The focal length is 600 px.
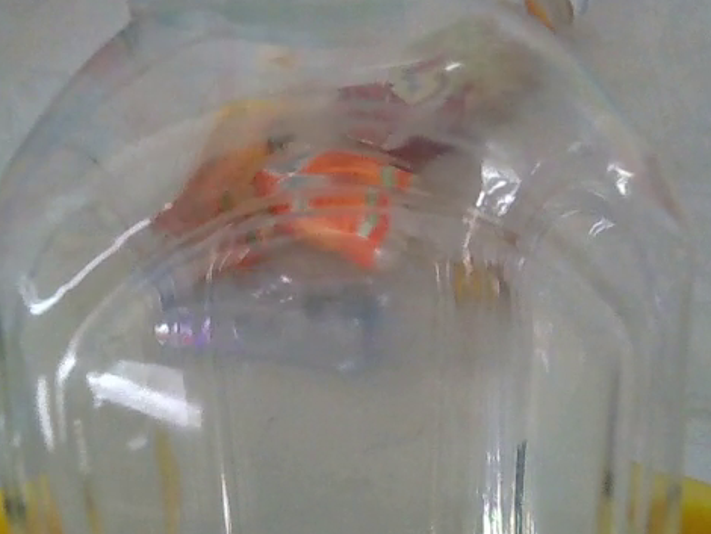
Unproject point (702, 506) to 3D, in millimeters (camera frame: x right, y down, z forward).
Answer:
(39, 27, 68)

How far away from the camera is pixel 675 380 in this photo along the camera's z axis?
30.5cm

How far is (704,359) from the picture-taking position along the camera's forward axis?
0.312 meters

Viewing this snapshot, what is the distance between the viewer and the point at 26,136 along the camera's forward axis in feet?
1.699

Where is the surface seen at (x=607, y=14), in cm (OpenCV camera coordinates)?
(17.9, -17.9, 41.6)

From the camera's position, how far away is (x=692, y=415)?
303mm

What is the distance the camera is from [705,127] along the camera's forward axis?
36.4cm

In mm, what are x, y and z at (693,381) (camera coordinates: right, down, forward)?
(174, 59, 309)

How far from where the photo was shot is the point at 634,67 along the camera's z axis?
1.290 ft

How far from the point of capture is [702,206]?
1.130 feet

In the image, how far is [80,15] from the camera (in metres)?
0.574

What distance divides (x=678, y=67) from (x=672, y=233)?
0.417 ft

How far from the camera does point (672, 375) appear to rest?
30.6cm
